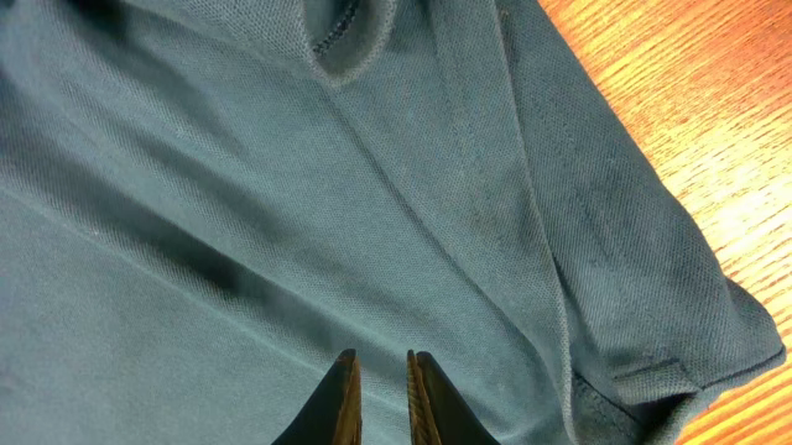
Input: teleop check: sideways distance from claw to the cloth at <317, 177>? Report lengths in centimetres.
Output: 3.1 left
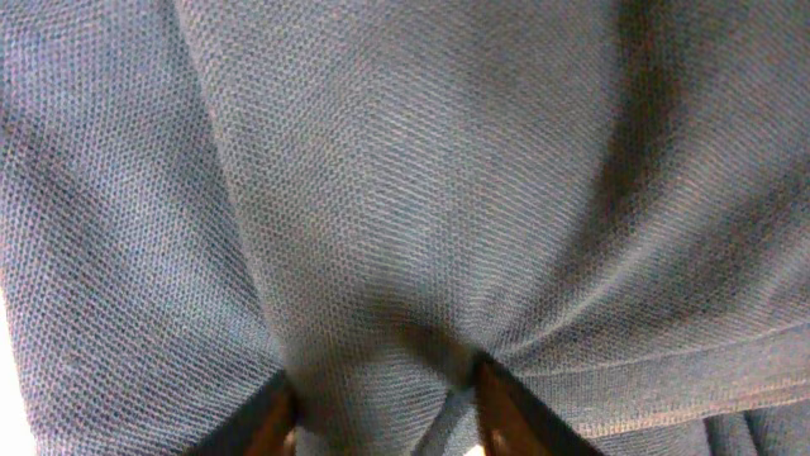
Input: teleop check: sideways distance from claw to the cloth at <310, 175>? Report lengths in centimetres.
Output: 1.6 left
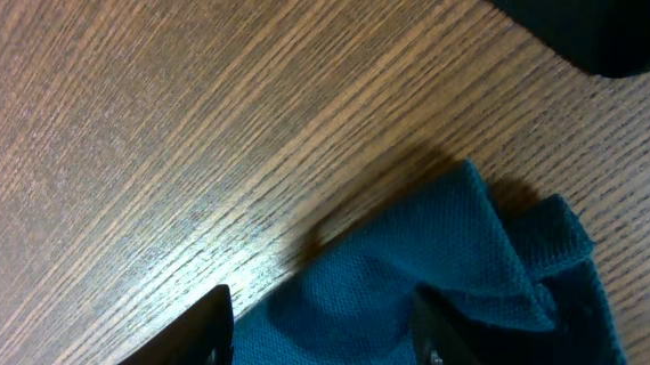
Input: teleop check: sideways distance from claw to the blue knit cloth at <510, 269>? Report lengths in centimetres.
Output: 4.0 right
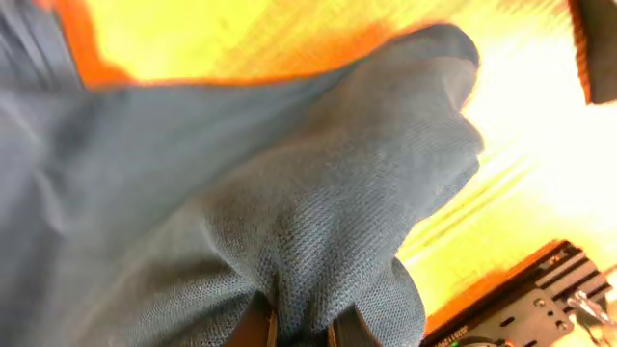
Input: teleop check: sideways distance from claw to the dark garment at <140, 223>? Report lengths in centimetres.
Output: 15.3 left
